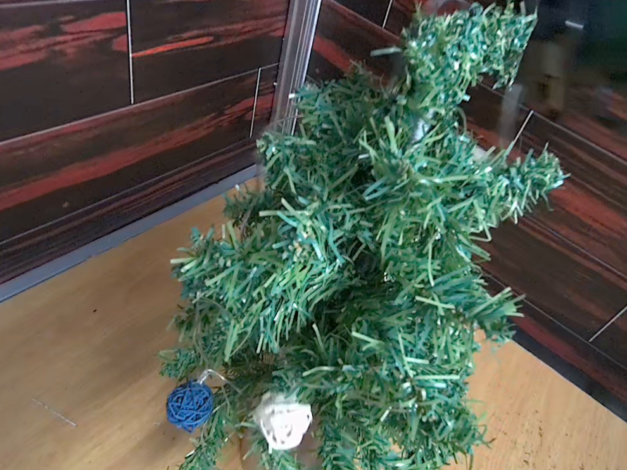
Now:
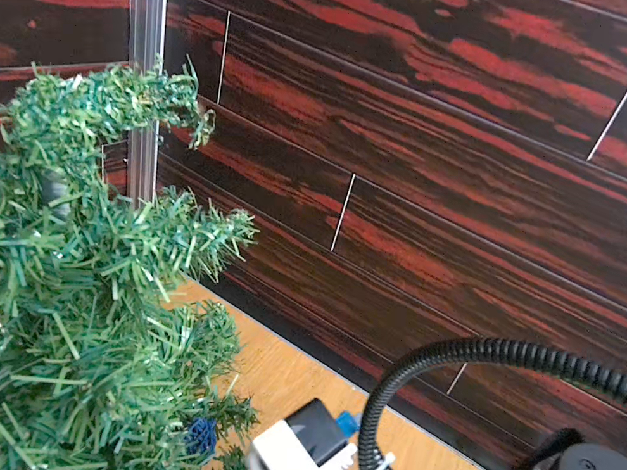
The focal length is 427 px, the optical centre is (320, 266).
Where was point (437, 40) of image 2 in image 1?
out of view
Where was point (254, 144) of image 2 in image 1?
hidden
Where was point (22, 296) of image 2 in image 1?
[398, 226]
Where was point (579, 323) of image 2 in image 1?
out of view
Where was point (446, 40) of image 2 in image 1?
out of view
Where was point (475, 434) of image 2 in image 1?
[613, 382]
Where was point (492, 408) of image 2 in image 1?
out of view
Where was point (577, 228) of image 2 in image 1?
out of view
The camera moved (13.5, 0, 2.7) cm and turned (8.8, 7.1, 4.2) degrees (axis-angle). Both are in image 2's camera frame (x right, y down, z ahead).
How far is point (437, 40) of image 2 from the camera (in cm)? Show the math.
Match in image 1: out of view, so can't triangulate
Depth ≈ 44.0 cm
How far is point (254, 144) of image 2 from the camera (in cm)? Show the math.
Match in image 1: hidden, so can't triangulate
Depth ≈ 59.3 cm
